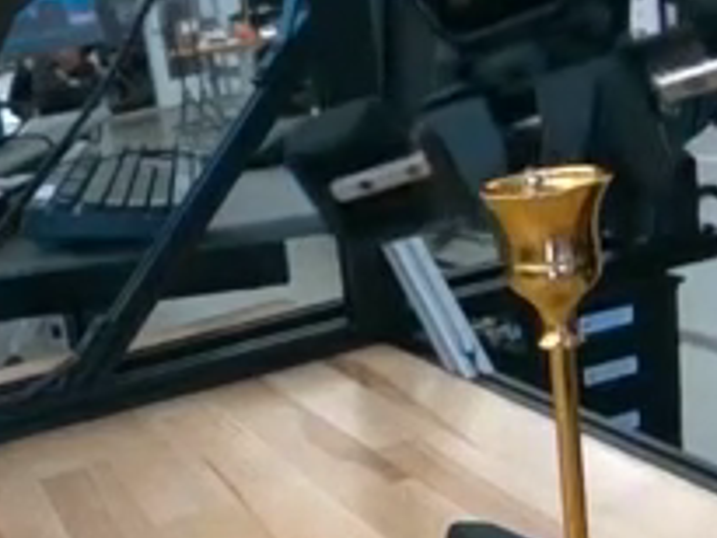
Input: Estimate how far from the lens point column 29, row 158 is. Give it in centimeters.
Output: about 108.4 cm
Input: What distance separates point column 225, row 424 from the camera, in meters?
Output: about 0.685 m
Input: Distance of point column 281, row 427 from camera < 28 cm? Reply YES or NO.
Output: NO
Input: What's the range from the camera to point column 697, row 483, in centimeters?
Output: about 55.8 cm
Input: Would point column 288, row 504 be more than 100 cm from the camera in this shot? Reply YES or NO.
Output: NO
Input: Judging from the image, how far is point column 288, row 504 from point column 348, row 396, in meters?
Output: about 0.148 m
